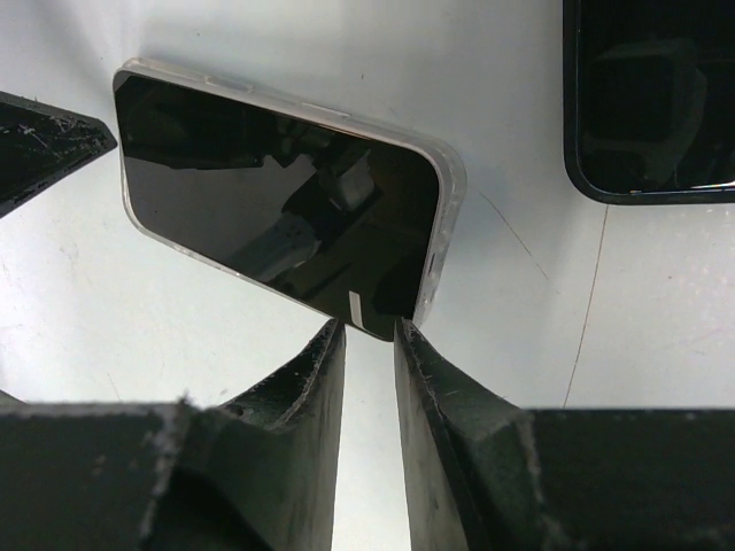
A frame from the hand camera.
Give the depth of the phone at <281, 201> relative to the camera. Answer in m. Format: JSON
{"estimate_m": 0.172}

